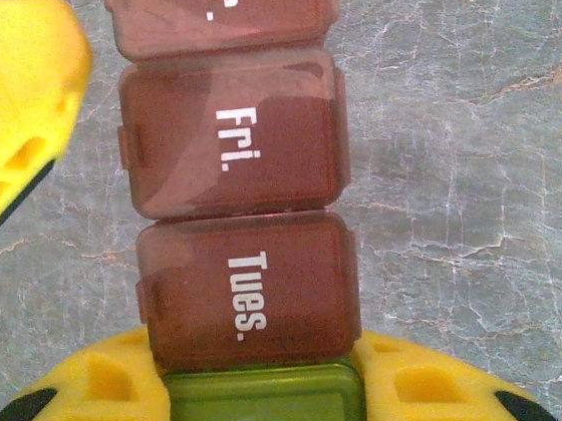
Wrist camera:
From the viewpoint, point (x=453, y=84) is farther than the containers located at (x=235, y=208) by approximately 107mm.
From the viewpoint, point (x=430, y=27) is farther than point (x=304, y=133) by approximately 112mm.
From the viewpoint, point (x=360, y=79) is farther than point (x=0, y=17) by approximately 117mm.
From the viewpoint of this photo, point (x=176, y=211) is 70mm away.
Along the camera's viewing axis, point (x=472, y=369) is 72mm out.
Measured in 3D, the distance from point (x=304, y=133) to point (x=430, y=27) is 148mm.
